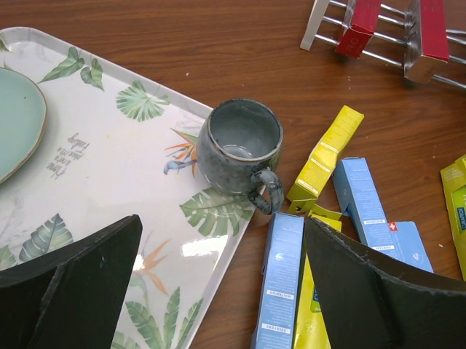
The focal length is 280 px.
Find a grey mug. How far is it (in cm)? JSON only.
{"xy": [240, 139], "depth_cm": 36.2}
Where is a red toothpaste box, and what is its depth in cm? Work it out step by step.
Location: (361, 16)
Edge pixels: (343, 22), (374, 30)
Apparent size = √((374 - 343)² + (30 - 22)²) = 32 px
Actual size ≈ 5.1 cm
Distance from the camera = focal length × actual size / apparent size = 280 × 5.1 / 32 = 44.6 cm
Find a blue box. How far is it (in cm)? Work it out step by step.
Location: (282, 265)
Edge pixels: (262, 280), (299, 286)
Apparent size = √((299 - 262)² + (286 - 280)²) = 37 px
Actual size ≈ 3.7 cm
Distance from the camera = focal length × actual size / apparent size = 280 × 3.7 / 37 = 28.0 cm
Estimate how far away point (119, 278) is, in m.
0.120
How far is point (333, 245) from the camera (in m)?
0.106
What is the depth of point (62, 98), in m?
0.384
